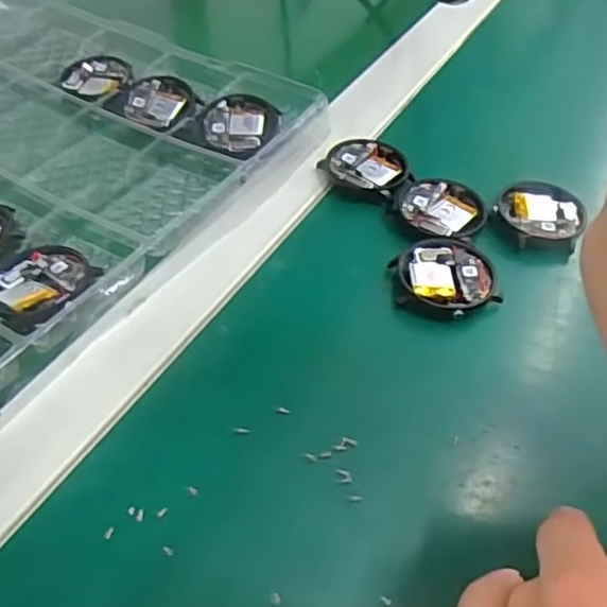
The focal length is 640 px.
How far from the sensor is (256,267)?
0.308 m

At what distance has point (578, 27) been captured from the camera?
65.3 centimetres

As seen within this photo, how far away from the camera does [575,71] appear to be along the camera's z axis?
694mm

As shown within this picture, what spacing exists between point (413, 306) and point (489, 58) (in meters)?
0.496

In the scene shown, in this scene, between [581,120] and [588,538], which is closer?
[588,538]

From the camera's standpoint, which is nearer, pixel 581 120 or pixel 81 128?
pixel 81 128

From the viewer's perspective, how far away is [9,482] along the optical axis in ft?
0.754

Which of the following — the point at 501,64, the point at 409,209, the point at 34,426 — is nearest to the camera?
the point at 34,426

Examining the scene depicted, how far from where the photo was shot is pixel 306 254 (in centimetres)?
31.6

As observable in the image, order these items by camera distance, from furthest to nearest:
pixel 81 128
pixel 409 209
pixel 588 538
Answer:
pixel 81 128 → pixel 409 209 → pixel 588 538

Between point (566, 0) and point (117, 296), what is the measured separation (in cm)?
56.8

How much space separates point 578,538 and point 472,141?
652 millimetres

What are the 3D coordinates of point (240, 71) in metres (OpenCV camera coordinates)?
(-0.038, -0.139, 0.382)

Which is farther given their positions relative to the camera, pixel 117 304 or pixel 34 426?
pixel 117 304

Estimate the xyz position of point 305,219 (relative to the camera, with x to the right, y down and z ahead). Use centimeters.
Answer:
(0.1, -4.4, 33.1)

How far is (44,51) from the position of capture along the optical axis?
447 millimetres

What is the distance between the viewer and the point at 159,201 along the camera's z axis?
333mm

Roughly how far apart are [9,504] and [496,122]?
0.671 meters

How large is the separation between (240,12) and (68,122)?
0.724 meters

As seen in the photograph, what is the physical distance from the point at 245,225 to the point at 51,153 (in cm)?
13.4

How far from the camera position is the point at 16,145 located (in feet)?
1.235

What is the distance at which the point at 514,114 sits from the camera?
731 millimetres

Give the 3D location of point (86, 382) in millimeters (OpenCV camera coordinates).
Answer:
(-88, 32, 259)
